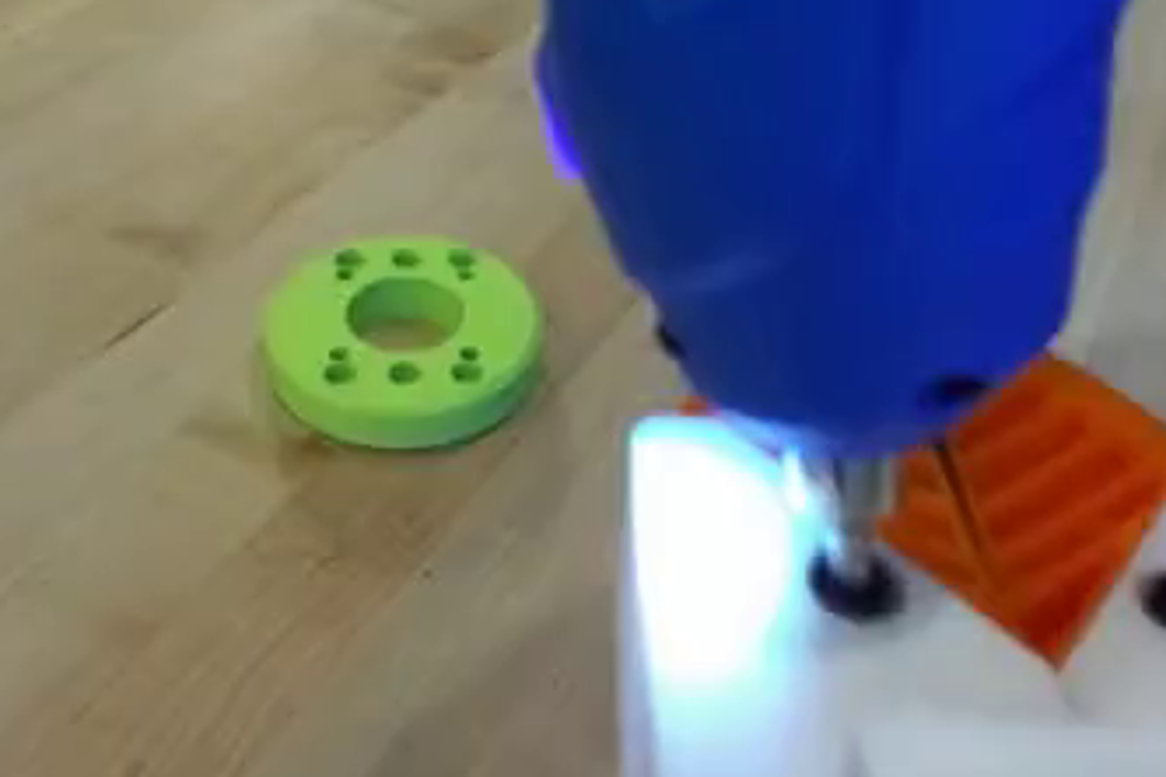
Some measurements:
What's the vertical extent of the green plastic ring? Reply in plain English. It's 20 mm tall.
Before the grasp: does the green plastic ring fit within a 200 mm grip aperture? Yes
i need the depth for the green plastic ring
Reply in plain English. Depth: 421 mm.
